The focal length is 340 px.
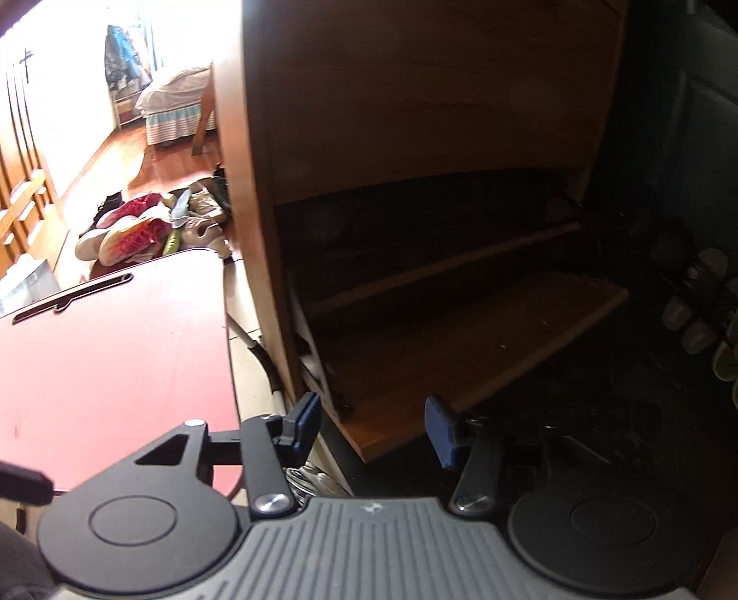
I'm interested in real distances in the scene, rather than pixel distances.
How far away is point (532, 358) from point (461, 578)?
0.410m

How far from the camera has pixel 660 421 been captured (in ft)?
1.845

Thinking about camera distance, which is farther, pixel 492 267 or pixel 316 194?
pixel 492 267

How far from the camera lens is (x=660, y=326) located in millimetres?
661

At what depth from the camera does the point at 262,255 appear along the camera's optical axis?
0.325 meters

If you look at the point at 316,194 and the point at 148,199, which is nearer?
the point at 316,194

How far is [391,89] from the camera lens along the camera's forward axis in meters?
0.269

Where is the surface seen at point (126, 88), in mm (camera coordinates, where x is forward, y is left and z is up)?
(2427, 2765, 2578)

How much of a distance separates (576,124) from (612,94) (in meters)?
0.141

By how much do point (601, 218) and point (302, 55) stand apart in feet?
2.627

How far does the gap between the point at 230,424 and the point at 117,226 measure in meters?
1.000

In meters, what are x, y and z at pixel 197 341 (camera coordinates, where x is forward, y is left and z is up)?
(0.345, 0.194, -0.025)

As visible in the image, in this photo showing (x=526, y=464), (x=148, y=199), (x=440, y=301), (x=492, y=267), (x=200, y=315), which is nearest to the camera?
(x=526, y=464)

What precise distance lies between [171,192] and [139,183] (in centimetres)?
66.8

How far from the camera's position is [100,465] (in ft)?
0.748

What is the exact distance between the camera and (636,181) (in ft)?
1.965

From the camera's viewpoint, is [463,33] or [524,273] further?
[524,273]

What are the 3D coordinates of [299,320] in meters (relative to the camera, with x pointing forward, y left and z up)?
(0.359, 0.078, -0.001)

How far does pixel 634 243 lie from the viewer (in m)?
0.647

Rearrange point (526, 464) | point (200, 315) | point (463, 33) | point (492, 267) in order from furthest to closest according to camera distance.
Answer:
point (492, 267)
point (200, 315)
point (463, 33)
point (526, 464)

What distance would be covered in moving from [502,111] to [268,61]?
28.2 centimetres

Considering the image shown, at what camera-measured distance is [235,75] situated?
21.9 centimetres

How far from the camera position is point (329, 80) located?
0.236 metres
